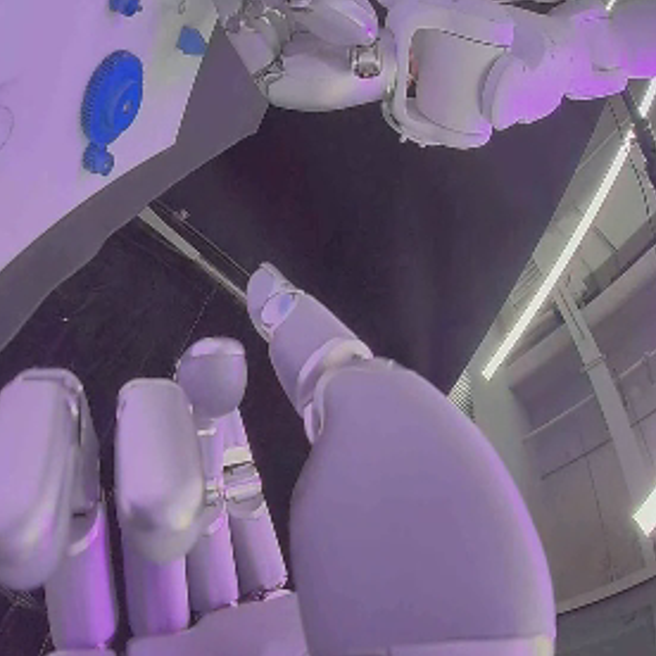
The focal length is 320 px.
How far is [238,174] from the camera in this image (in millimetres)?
1002

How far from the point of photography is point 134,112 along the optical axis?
8.22 inches

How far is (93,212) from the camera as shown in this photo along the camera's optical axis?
0.843ft

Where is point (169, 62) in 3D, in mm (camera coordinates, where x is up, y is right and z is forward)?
(208, -138, 248)

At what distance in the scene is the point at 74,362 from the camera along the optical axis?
58.5 centimetres

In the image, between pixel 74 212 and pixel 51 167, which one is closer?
pixel 51 167

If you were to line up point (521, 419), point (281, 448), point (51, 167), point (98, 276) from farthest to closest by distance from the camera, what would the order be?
point (521, 419) > point (281, 448) > point (98, 276) > point (51, 167)

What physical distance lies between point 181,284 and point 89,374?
12.60 inches

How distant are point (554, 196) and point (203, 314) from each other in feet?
4.365

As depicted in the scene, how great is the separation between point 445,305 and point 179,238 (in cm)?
98.5

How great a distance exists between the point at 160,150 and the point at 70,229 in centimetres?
14.6

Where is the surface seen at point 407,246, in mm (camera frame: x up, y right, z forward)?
(241, 287, 1148)

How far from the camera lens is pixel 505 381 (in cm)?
242.3

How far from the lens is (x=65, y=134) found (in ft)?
0.540

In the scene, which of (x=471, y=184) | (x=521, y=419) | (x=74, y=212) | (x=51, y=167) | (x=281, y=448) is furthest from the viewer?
(x=521, y=419)

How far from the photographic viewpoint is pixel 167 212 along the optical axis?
0.953 meters

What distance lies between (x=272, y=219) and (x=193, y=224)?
26.9cm

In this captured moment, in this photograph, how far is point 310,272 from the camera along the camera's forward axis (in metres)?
1.159

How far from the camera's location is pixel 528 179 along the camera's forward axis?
42.07 inches

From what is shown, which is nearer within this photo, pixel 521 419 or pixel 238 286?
pixel 238 286

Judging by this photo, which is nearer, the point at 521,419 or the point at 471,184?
the point at 471,184

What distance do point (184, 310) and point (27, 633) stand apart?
73.8cm

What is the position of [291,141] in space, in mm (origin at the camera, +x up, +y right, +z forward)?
(484, -107, 983)
